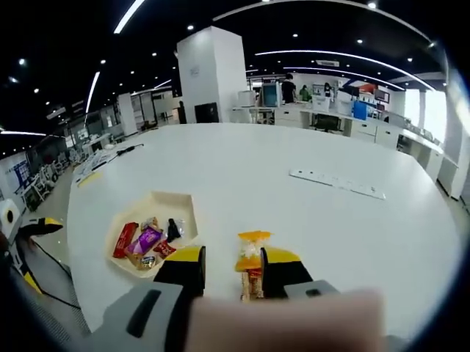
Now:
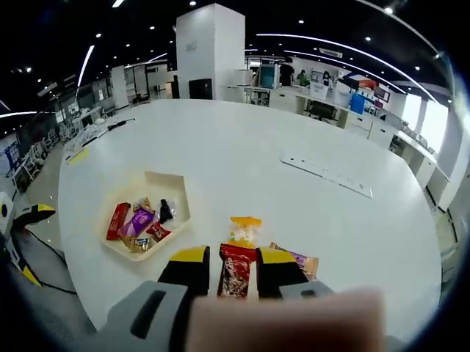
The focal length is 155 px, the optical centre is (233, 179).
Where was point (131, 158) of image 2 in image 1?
[139, 180]
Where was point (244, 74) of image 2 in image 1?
[247, 95]
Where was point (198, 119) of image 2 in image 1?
[205, 142]
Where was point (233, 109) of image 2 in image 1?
[239, 130]
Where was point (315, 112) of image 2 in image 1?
[320, 126]
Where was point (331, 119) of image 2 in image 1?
[337, 130]
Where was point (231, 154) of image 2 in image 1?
[239, 172]
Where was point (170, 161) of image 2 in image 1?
[178, 183]
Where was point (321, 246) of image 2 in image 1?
[336, 255]
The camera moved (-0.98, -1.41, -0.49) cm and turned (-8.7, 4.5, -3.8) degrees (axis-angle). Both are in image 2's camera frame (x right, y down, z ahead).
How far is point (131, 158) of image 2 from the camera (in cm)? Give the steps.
Match in image 1: (139, 180)
Lens distortion: too large to triangulate
Depth by eye ≈ 43.8 cm
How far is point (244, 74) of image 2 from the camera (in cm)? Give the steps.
Match in image 1: (247, 95)
Lens distortion: too large to triangulate
Depth by eye ≈ 207.7 cm
